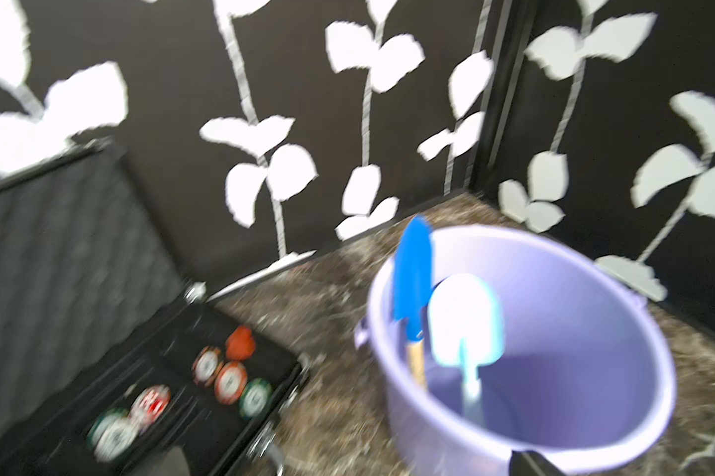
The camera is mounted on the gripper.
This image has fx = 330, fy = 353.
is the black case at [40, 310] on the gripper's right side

no

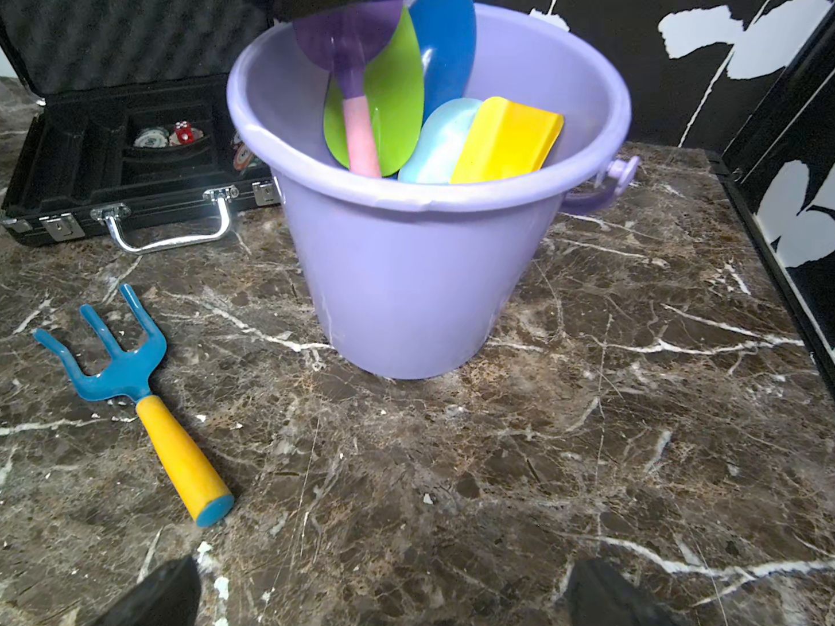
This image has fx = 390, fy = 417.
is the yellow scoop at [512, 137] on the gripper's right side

yes

